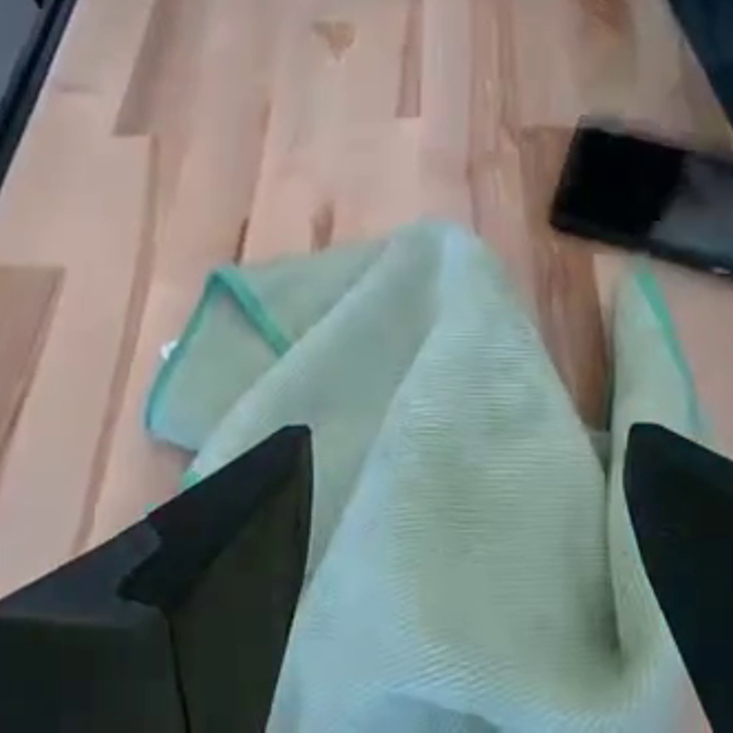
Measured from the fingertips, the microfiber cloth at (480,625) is 13.2 centimetres away.
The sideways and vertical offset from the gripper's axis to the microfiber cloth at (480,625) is 1.1 centimetres to the right and 10.5 centimetres down.
